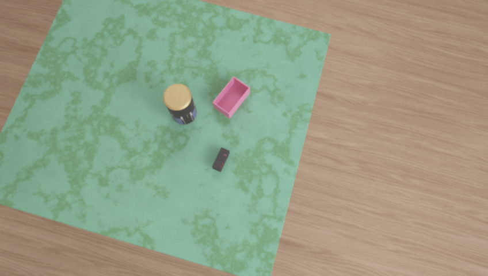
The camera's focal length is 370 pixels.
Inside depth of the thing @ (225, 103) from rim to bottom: 4 cm
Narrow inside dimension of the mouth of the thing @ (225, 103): 5 cm
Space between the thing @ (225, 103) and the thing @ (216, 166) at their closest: 9 cm
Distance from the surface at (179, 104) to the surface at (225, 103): 16 cm
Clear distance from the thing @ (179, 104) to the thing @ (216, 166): 11 cm
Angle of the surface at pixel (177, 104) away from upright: 89°
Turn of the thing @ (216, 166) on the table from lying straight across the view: 66°
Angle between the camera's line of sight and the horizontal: 75°
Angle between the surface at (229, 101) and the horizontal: 0°
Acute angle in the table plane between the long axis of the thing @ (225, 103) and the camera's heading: 34°
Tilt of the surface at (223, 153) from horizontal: 1°
